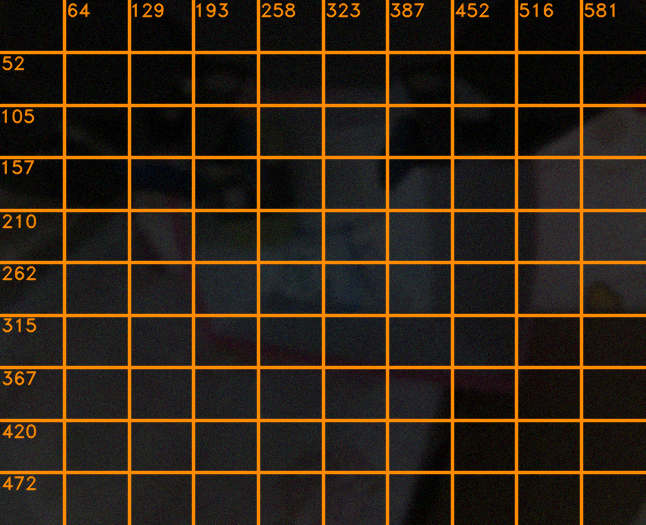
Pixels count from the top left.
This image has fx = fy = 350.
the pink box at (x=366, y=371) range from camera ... 252 millimeters
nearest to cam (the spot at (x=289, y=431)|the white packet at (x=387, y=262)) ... the spot at (x=289, y=431)
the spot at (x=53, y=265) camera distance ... 667 millimeters
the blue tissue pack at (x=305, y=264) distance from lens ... 348 millimeters
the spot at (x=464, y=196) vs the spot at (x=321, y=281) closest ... the spot at (x=464, y=196)
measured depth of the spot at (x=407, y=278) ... 302 millimeters
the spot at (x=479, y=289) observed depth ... 294 millimeters
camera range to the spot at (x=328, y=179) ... 297 millimeters
